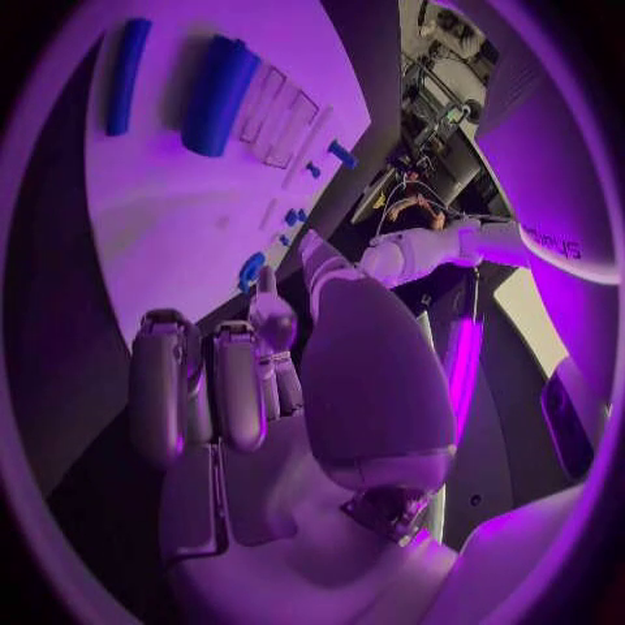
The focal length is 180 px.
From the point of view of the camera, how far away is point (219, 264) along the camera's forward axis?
0.780ft

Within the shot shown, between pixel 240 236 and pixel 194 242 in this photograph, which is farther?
pixel 240 236

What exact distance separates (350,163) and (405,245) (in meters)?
0.258

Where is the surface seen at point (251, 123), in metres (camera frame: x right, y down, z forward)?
(-0.045, -0.123, 0.106)

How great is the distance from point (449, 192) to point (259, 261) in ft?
4.923

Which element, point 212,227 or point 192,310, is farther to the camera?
point 192,310

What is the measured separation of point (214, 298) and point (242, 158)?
0.219 metres

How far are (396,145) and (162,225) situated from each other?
2.355 feet

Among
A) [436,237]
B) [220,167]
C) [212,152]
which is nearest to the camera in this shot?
[212,152]

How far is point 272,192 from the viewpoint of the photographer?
0.217 m

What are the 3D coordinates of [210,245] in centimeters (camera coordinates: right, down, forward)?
(-11.9, -6.5, 18.8)

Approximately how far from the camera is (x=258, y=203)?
0.213 metres

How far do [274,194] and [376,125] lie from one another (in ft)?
0.925

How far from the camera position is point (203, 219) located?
0.498 feet

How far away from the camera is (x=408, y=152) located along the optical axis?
0.486m

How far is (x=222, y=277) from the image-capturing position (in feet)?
0.891

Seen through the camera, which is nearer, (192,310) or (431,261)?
(192,310)

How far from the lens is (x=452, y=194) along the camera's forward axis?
0.971 m

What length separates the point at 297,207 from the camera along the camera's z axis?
306mm

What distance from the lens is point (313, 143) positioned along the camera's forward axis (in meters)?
0.194

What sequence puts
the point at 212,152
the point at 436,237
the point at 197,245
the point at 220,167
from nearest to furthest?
1. the point at 212,152
2. the point at 220,167
3. the point at 197,245
4. the point at 436,237

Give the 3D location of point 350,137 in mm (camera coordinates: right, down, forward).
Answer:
(77, -253, 251)
